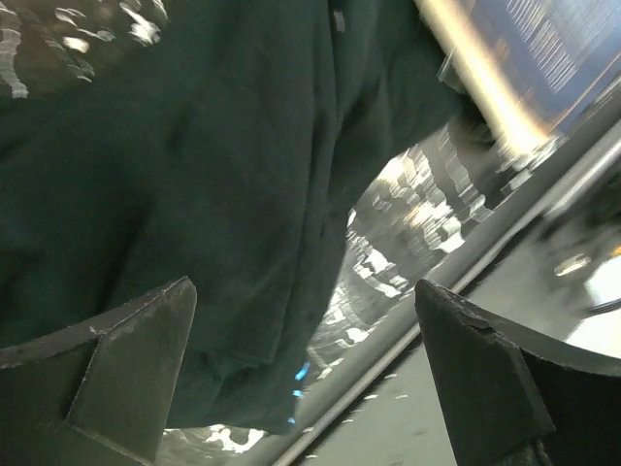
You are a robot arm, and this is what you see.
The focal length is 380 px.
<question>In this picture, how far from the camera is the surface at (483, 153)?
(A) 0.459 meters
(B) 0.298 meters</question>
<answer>B</answer>
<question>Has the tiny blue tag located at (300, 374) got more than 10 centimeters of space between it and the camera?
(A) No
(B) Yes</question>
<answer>B</answer>
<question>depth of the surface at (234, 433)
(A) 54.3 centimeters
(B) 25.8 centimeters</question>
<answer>B</answer>
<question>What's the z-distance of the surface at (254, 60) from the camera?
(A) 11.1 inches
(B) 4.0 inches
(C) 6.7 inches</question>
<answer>C</answer>
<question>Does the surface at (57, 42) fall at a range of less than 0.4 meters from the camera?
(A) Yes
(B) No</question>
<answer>A</answer>
